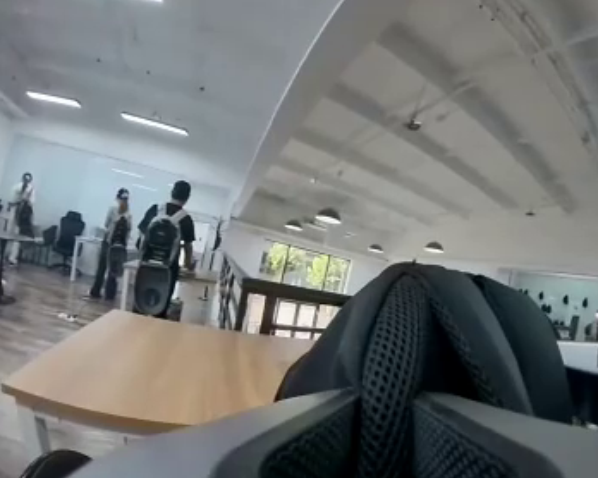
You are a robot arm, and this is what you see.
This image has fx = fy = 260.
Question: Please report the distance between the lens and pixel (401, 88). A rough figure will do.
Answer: The depth is 312 centimeters.

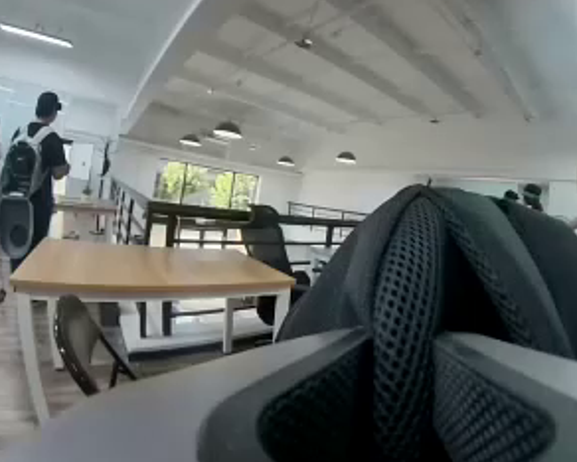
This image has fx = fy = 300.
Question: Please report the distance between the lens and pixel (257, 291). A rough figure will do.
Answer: The depth is 148 centimeters.

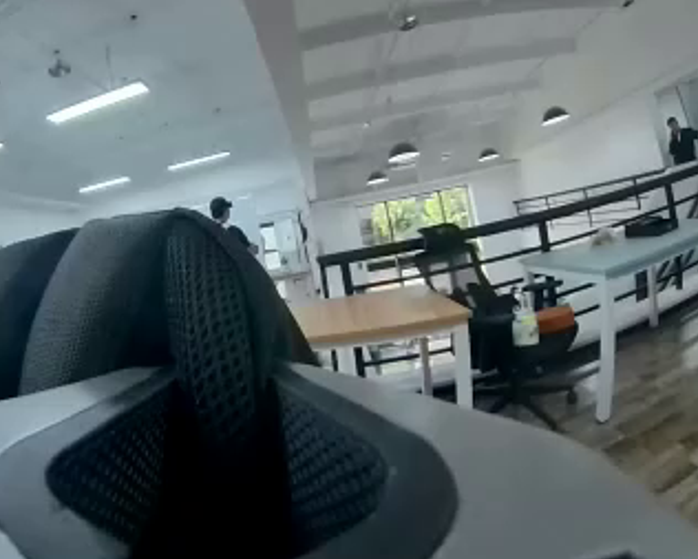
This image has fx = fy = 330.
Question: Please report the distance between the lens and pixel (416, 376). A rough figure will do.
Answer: The depth is 251 centimeters.

